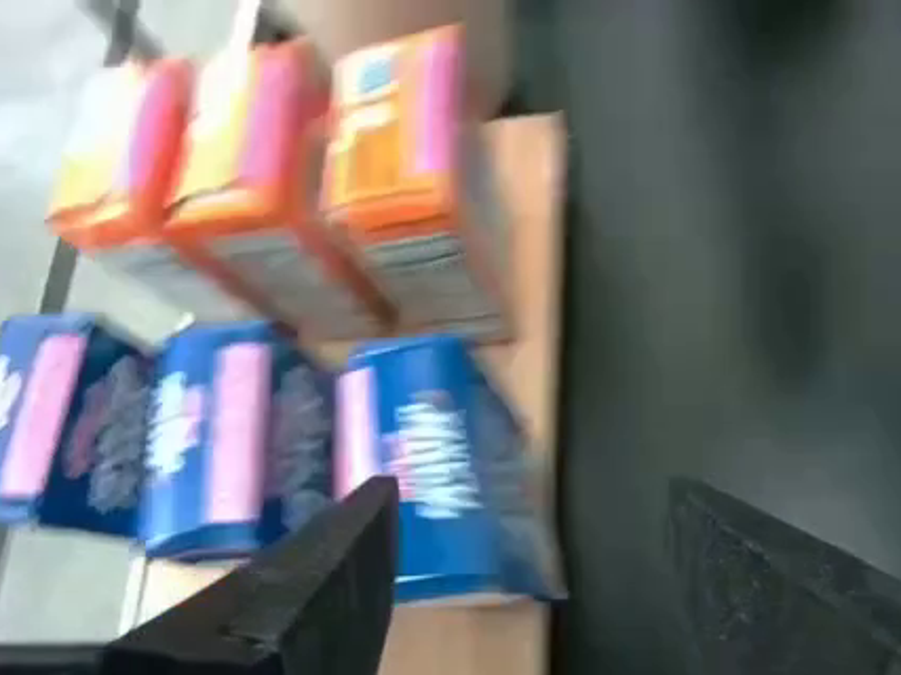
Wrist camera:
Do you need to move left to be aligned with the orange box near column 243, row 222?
Yes.
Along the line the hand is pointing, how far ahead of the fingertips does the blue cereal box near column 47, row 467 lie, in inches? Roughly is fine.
4 inches ahead.
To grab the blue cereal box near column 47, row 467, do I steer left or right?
Left, I think.
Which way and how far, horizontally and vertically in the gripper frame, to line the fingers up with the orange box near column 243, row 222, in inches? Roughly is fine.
Move 4 inches left and 1 inch up.
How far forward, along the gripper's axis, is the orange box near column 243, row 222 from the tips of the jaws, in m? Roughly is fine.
Around 0.15 metres forward.
